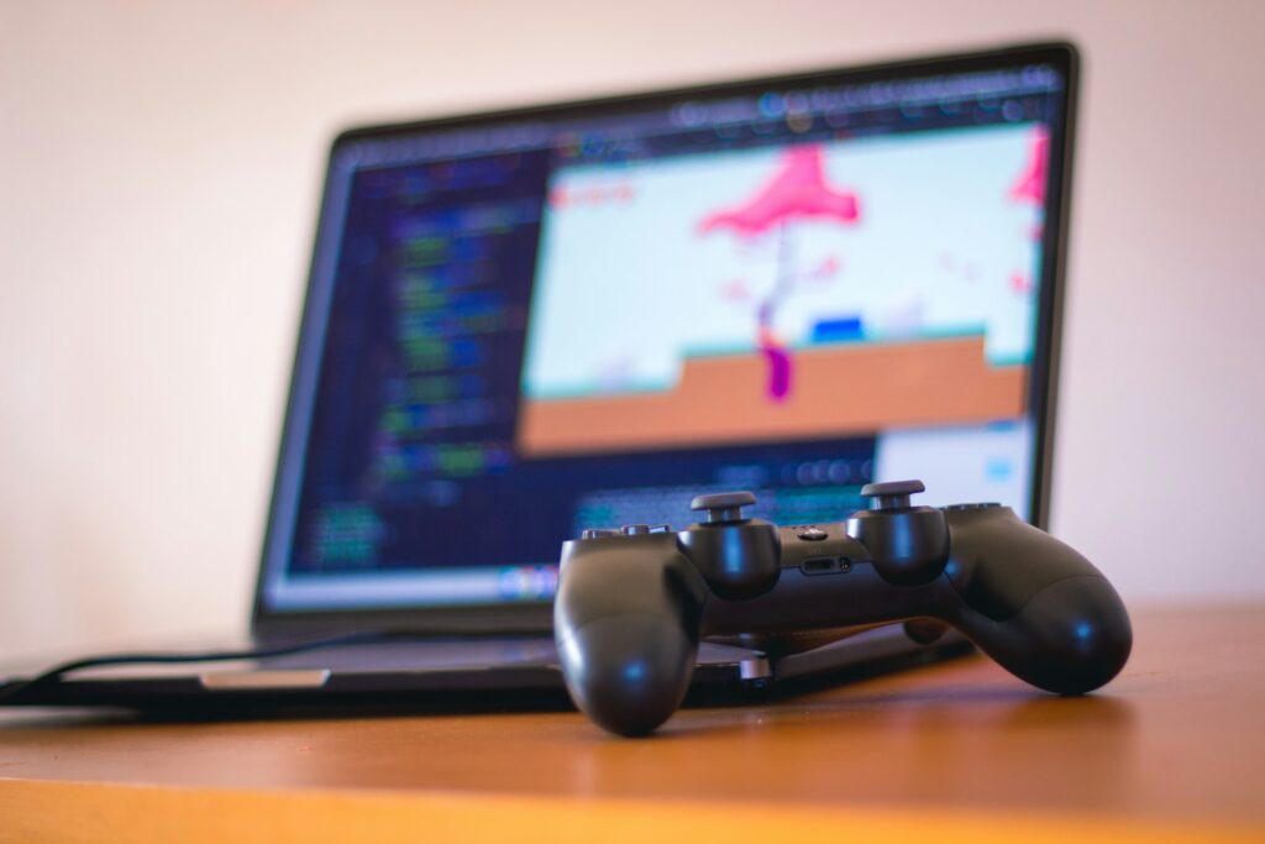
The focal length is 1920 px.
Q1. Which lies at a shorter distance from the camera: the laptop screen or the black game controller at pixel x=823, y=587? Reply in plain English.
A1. The black game controller, by the look of it.

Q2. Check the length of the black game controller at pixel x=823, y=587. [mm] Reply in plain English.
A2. Somewhere around 157 mm.

